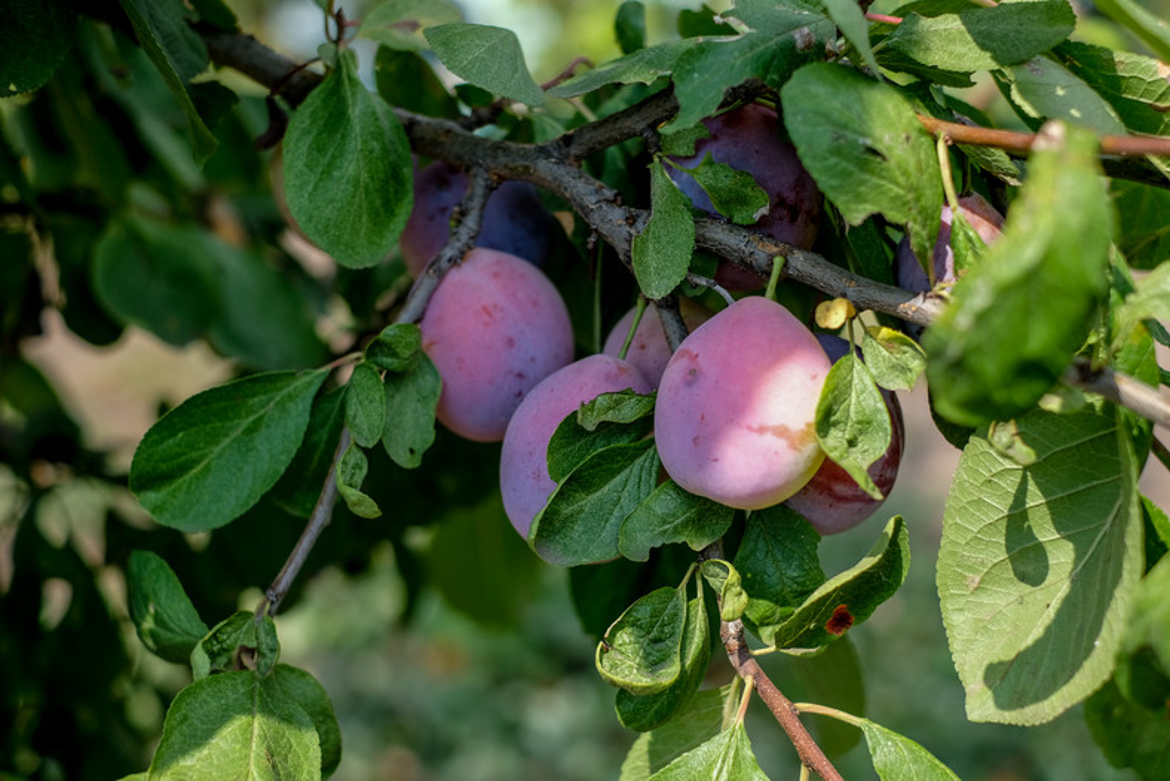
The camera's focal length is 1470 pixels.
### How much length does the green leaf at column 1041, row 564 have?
About 6.7 centimeters.

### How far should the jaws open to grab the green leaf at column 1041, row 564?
Best guess: 4.3 centimeters.

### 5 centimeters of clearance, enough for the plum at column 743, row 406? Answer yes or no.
Yes

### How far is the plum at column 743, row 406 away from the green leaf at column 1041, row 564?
Estimated: 7.4 centimeters.

